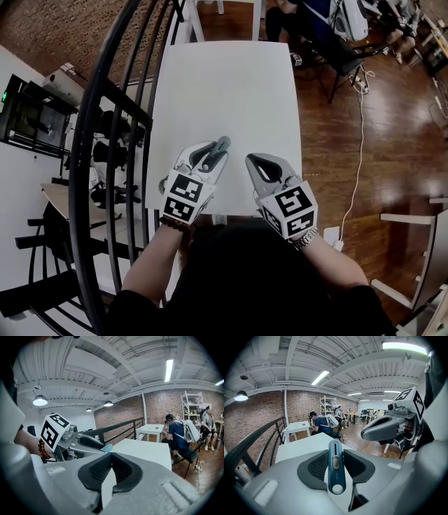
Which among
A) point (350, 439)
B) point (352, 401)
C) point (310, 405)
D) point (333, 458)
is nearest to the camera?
point (333, 458)

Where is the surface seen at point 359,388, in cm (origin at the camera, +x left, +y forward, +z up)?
(-200.5, 387.8, 322.7)

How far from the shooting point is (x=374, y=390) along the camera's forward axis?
11.331 ft

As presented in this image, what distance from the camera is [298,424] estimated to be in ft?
3.949

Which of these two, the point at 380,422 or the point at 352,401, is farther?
the point at 352,401

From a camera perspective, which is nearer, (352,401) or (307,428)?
(307,428)

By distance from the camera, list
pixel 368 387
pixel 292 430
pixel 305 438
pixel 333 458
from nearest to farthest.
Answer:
pixel 333 458 → pixel 305 438 → pixel 292 430 → pixel 368 387

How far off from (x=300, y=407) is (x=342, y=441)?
2.841m

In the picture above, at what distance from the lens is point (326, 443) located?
0.521 metres

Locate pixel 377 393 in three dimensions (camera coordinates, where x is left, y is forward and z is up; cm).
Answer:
(-407.3, 398.8, 316.5)

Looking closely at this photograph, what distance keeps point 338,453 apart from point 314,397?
3.752m

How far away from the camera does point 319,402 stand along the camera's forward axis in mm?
3346

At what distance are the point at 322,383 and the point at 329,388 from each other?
698 millimetres

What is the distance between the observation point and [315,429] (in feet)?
4.244

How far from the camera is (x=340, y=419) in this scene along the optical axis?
3.051 m

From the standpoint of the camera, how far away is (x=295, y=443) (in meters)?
0.486

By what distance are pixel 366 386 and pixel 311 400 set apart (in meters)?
4.209

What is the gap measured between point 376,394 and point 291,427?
680.9 centimetres

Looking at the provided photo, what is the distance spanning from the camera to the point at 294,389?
80.75 inches

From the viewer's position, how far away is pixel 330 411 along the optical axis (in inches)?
138.63

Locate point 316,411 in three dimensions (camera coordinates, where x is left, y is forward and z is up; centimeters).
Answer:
(129.8, 335.6, 91.3)

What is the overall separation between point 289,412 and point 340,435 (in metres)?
2.834

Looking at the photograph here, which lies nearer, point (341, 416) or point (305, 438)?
point (305, 438)
